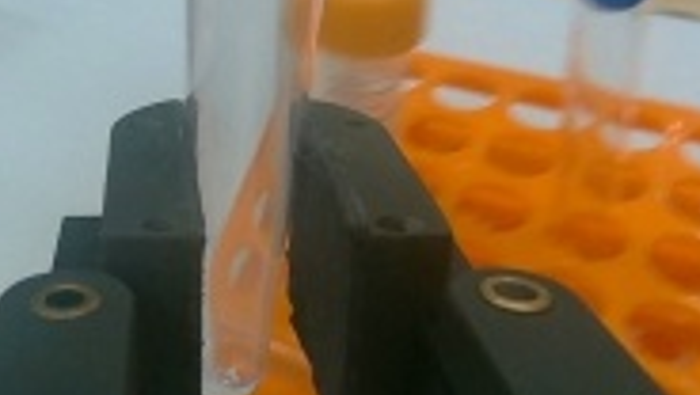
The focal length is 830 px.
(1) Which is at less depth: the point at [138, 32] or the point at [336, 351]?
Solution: point at [336, 351]
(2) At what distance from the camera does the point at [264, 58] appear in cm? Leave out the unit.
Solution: 7.3
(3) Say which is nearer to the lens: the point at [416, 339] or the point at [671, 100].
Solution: point at [416, 339]
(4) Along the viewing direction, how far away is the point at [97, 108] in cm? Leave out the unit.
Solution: 33.2
